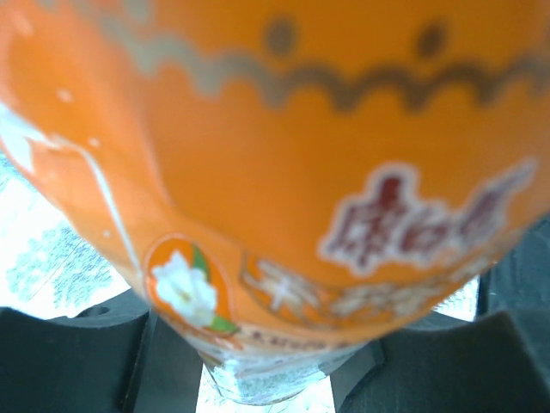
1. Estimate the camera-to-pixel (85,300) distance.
24.8 centimetres
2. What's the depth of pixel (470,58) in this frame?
4.1 centimetres
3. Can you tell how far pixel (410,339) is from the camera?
6.1 centimetres
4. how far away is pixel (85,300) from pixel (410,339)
25.1 centimetres
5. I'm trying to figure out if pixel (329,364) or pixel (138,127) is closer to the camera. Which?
pixel (138,127)
